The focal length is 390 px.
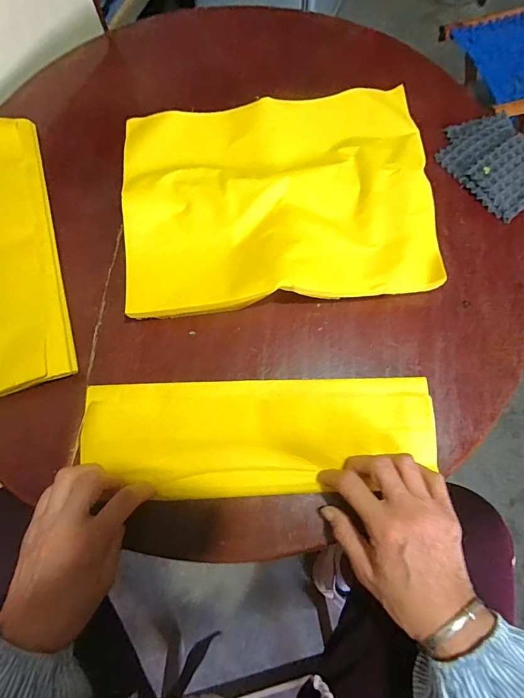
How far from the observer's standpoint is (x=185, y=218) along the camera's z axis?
43.7 cm

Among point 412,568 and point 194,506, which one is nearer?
point 412,568

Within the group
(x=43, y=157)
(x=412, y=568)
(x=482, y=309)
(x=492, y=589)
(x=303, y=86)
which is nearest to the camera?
(x=412, y=568)

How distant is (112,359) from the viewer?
0.426 metres

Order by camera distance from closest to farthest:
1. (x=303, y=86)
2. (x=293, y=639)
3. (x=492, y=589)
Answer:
1. (x=492, y=589)
2. (x=303, y=86)
3. (x=293, y=639)

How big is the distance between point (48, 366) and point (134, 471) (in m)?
0.141

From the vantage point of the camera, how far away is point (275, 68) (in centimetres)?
55.6

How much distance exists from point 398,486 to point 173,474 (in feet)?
0.692

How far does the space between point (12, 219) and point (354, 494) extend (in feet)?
1.561

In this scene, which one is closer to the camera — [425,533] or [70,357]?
[425,533]

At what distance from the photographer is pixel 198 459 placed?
38.5 centimetres

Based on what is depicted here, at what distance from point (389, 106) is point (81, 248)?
0.416m

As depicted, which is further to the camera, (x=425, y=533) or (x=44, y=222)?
(x=44, y=222)

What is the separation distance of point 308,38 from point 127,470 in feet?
1.964

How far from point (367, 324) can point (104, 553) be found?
34.2cm

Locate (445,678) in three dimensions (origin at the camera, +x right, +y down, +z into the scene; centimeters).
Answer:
(12.7, 22.7, 26.6)

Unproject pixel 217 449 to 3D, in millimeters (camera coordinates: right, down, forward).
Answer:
(-45, 101, 388)

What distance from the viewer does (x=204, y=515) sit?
37.9 cm

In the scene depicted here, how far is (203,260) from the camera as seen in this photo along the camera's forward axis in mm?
428

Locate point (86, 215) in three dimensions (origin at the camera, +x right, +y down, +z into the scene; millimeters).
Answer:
(-221, -168, 485)

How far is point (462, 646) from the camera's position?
27.3 centimetres

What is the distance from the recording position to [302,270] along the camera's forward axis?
422 mm

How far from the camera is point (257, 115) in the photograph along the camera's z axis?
479mm
